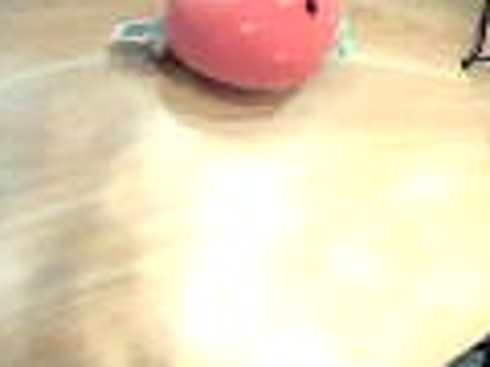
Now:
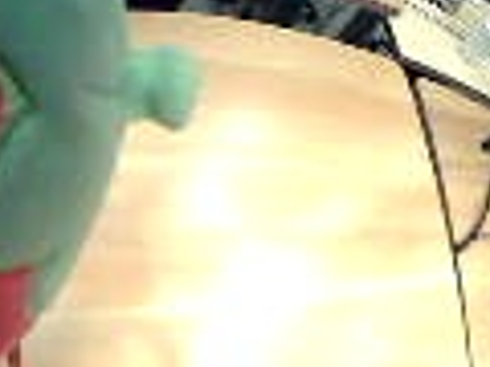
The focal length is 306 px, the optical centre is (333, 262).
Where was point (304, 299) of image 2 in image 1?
hidden
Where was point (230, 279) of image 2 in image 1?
hidden
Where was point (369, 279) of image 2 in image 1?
[374, 52]
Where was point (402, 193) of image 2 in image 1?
out of view
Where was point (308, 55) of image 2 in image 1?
out of view
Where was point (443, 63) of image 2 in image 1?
out of view
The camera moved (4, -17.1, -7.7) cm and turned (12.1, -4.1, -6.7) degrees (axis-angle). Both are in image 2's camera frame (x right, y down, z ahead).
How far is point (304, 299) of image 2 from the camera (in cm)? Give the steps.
Match in image 1: hidden, so can't triangulate
Depth by eye ≈ 34.6 cm
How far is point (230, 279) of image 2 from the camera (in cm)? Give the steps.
Match in image 1: hidden, so can't triangulate
Depth by eye ≈ 31.3 cm
